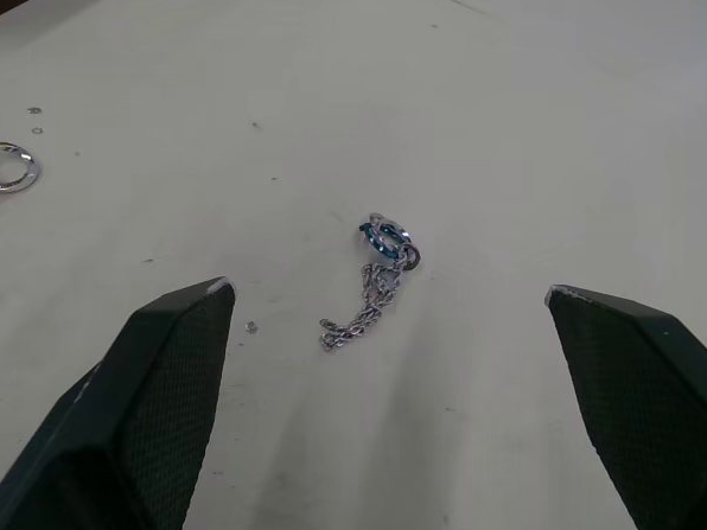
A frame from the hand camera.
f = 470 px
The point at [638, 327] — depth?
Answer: 73 mm, roughly.
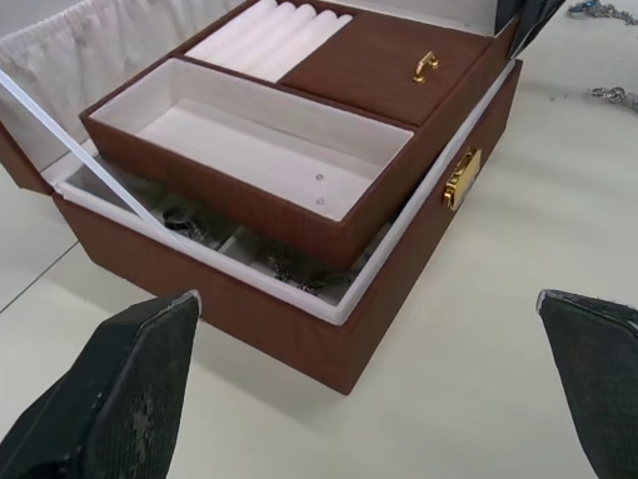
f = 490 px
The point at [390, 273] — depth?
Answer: 217 mm, roughly.
